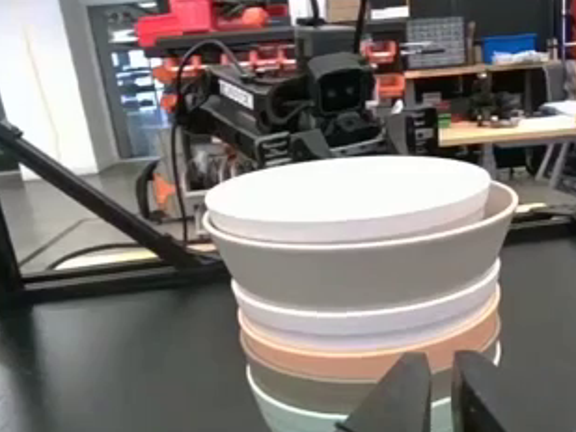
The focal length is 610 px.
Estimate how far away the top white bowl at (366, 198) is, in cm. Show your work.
Actual size ≈ 13.8 cm
Edge pixels: (208, 207), (487, 193)
Size in pixels = √((487 − 208)² + (207 − 193)²) = 279 px
Depth = focal length × actual size ÷ size in pixels = 610 × 13.8 ÷ 279 = 30.2 cm
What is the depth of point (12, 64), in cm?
477.3
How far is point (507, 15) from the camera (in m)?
3.917
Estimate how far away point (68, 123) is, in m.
4.929
